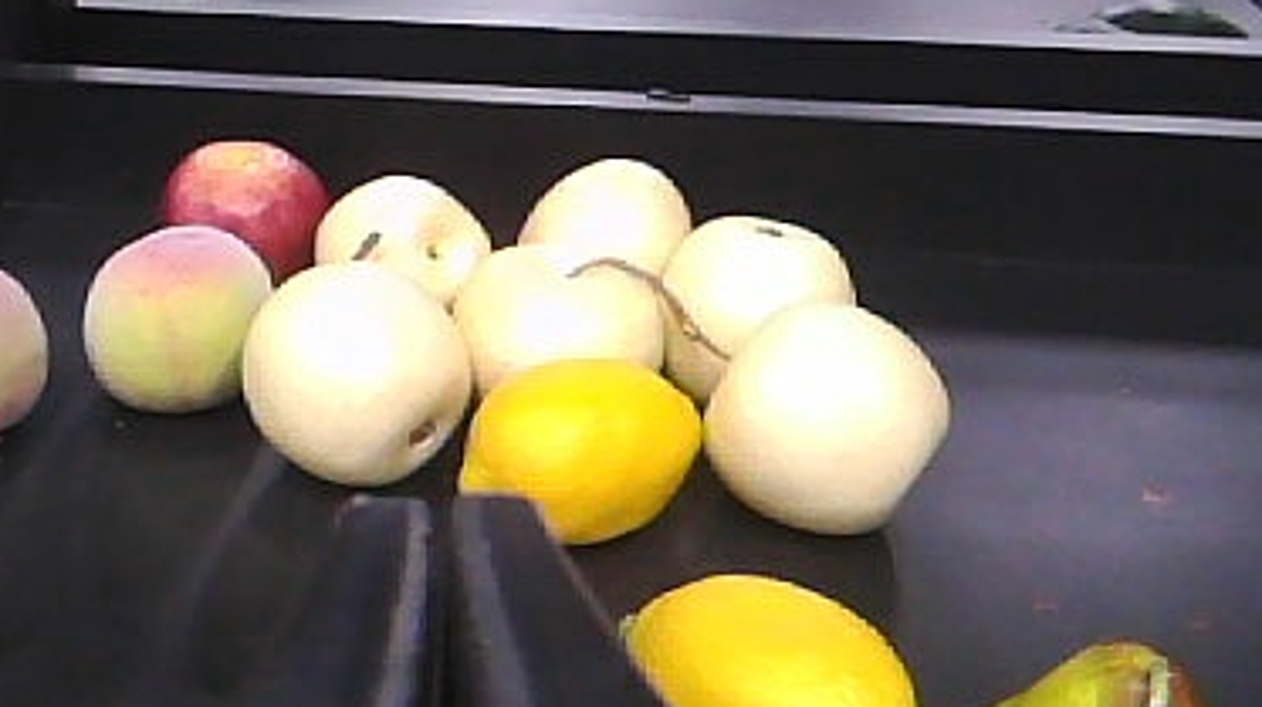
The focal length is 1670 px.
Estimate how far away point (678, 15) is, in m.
1.155
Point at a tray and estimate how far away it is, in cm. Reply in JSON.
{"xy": [1223, 343], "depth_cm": 73.8}
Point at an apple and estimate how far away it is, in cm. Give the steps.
Pixel: (356, 377)
Endpoints: (274, 293), (432, 451)
Apparent size = sqrt((432 - 274)^2 + (451 - 293)^2) = 223 px
True size ≈ 8.3 cm
Distance = focal length * true size / apparent size = 1670 * 8.3 / 223 = 62.2 cm
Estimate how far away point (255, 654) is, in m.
0.547
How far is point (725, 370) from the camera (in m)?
0.613
